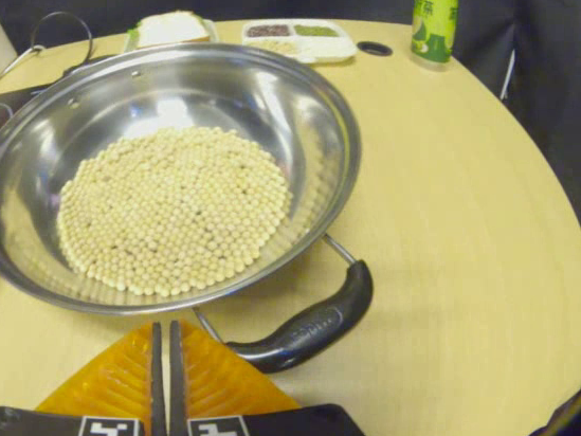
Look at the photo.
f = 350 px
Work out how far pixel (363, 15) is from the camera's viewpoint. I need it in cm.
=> Approximately 65.4 centimeters.
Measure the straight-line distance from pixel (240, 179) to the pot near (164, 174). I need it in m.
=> Straight line: 0.064 meters.
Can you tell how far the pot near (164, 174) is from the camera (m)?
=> Somewhere near 0.263 meters.
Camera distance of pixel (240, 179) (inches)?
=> It's 10.4 inches away.
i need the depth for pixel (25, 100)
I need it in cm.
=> It's about 28.0 centimeters away.
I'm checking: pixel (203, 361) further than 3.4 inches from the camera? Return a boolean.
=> true
